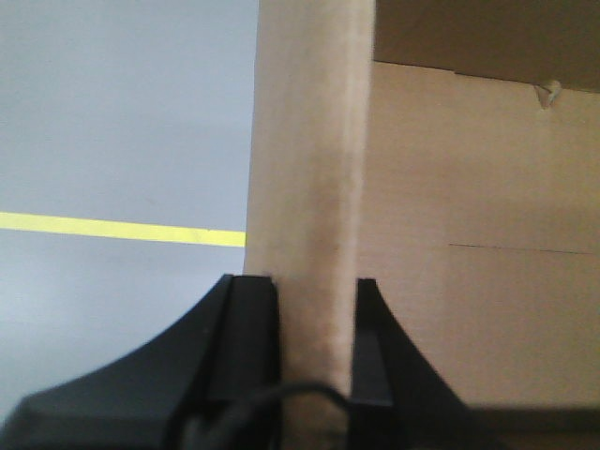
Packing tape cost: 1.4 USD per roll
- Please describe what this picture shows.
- A close-up view shows dark gripper fingers at the edge of an open cardboard box, with a grey surface bearing a yellow stripe to the left.
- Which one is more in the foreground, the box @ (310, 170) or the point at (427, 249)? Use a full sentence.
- Of the box @ (310, 170) and the point at (427, 249), the one in front from the camera's view is the box @ (310, 170).
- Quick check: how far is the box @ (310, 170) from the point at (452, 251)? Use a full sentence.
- The direct distance between the box @ (310, 170) and the point at (452, 251) works out to 0.275 m.
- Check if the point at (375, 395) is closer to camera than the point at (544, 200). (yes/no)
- yes
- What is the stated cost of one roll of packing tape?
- 1.4 USD
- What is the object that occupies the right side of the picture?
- It is a cardboard box.
